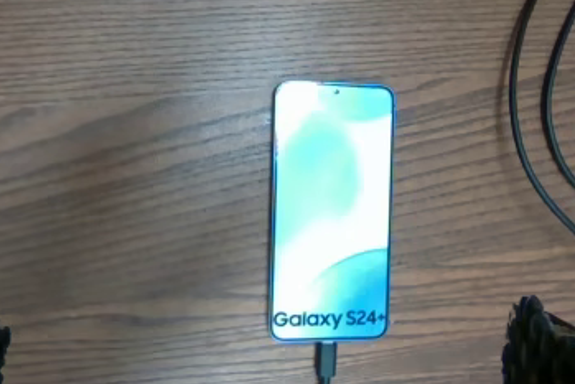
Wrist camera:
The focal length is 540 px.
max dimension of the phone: 15.7 centimeters
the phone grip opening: 7.3 centimeters
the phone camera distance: 32.9 centimeters
